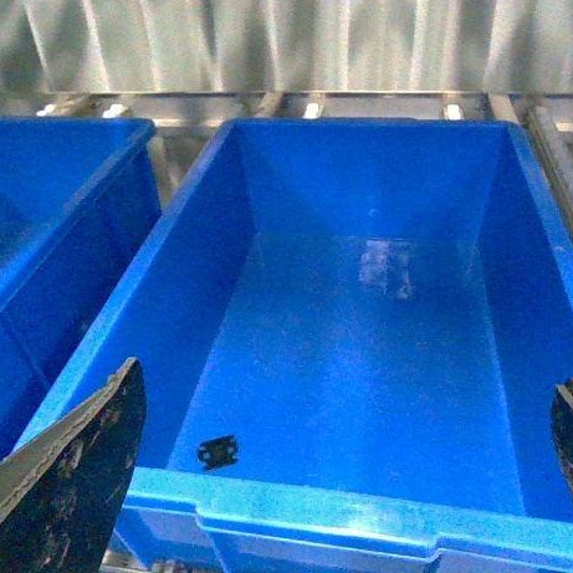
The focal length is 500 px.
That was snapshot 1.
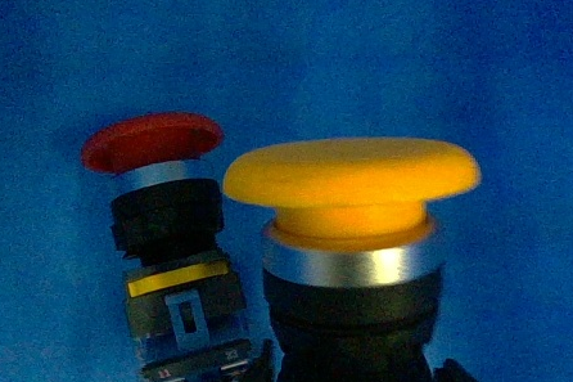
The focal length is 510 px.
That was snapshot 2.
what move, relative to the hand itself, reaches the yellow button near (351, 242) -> left by 2 millimeters, up by 33 millimeters and back by 7 millimeters
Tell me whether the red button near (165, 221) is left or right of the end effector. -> left
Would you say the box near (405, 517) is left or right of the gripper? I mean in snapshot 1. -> right
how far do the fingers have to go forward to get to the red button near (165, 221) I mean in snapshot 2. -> 49 millimeters
